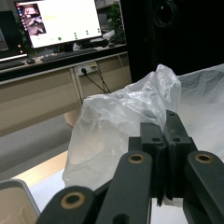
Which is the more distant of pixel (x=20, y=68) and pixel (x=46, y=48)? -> pixel (x=46, y=48)
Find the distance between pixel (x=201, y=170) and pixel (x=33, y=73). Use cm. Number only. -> 142
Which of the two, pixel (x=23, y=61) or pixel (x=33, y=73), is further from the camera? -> pixel (x=23, y=61)
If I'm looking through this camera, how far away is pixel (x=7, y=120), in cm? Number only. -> 151
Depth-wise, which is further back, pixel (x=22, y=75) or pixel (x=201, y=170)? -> pixel (x=22, y=75)
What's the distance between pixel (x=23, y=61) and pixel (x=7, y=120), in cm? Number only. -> 50
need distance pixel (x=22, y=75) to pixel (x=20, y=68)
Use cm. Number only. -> 4
